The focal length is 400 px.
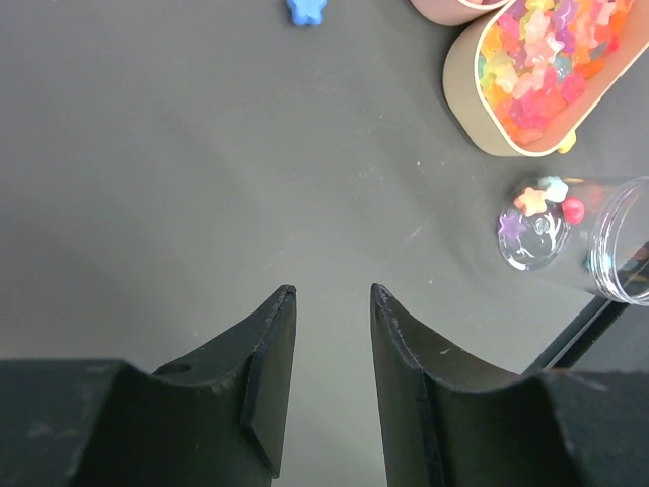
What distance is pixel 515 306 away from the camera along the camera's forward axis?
353 millimetres

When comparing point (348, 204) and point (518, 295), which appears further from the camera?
point (518, 295)

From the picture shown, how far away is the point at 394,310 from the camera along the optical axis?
113 mm

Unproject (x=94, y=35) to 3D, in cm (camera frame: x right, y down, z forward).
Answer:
(-13.0, -11.5, 21.6)

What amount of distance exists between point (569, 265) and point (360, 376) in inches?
6.81

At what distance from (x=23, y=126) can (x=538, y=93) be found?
1.106ft

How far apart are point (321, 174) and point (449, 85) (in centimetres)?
11.0

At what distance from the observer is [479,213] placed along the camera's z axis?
32.2 cm

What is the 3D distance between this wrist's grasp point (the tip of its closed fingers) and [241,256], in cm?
12.9

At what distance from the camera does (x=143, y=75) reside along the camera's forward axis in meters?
0.23

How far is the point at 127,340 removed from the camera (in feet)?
0.81

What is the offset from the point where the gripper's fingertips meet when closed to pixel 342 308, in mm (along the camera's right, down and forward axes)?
(8, 29, 146)

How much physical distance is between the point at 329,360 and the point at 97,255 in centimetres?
17.2

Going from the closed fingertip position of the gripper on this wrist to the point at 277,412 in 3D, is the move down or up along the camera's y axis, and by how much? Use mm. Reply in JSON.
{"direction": "down", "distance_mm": 23}

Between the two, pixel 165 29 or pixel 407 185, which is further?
pixel 407 185

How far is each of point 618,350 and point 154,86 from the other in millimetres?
481

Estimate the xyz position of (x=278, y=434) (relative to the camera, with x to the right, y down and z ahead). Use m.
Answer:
(-0.013, 0.049, 0.101)

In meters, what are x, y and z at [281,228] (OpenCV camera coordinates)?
(-0.033, -0.010, 0.269)

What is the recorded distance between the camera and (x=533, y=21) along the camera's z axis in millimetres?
278

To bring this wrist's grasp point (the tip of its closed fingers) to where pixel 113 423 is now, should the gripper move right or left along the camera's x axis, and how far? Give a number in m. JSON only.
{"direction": "left", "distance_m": 0.019}

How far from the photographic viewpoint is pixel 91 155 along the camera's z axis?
22.5 cm

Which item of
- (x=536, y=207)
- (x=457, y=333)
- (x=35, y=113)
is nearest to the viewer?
(x=35, y=113)

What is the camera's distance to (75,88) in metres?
0.22

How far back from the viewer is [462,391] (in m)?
0.04

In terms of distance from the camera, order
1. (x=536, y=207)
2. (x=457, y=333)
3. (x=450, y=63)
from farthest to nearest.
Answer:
(x=457, y=333) → (x=536, y=207) → (x=450, y=63)

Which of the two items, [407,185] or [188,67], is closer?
[188,67]

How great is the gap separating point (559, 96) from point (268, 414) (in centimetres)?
32.1
